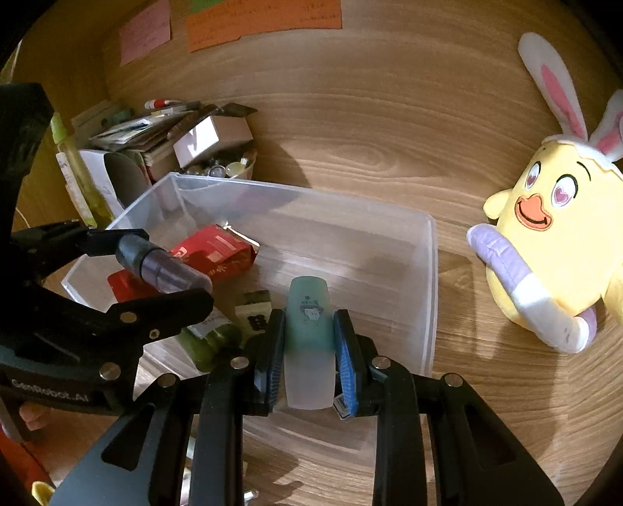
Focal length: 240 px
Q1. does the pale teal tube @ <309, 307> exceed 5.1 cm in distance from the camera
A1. yes

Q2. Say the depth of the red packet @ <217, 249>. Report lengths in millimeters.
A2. 197 mm

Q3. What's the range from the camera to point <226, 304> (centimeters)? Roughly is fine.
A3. 20 cm

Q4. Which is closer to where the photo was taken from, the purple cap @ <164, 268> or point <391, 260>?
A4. the purple cap @ <164, 268>

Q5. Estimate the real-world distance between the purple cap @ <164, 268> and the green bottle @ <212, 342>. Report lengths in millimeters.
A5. 54 mm

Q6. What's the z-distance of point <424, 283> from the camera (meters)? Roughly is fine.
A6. 0.13 m

